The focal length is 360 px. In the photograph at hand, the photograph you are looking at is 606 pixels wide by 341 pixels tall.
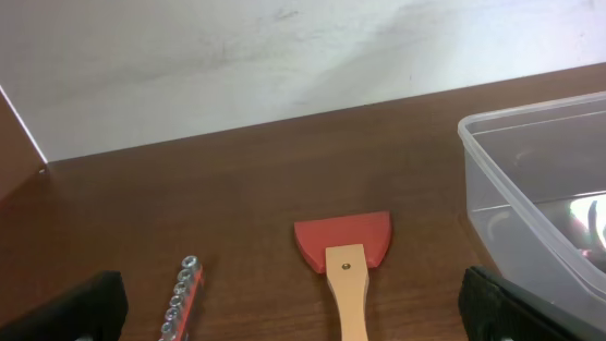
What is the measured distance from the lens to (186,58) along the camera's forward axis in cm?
58.1

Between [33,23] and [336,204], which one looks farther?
[33,23]

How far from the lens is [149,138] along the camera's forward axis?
656 millimetres

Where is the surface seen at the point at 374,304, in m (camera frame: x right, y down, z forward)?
(0.056, 0.106, 0.283)

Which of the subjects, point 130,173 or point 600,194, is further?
point 130,173

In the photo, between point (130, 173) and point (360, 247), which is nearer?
point (360, 247)

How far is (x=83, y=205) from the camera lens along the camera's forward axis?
504mm

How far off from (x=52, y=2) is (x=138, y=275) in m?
0.475

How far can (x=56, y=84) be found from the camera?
60.5 cm

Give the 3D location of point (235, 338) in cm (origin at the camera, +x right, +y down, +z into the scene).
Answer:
(-5.3, 13.1, 27.8)

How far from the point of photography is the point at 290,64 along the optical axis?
23.02 inches

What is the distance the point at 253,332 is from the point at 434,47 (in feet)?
1.651

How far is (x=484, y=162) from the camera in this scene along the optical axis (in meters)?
0.243

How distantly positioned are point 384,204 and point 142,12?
476 millimetres

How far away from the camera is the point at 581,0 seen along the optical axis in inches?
20.90

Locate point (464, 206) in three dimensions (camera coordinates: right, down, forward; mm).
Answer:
(162, 36, 358)

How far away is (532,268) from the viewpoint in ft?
0.744

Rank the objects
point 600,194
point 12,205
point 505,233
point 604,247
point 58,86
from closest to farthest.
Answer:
point 505,233
point 604,247
point 600,194
point 12,205
point 58,86

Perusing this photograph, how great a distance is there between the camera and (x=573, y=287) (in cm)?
18.1

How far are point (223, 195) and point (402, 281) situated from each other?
0.252 metres

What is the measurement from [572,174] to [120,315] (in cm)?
37.3

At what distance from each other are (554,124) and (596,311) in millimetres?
178

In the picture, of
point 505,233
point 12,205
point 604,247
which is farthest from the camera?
point 12,205
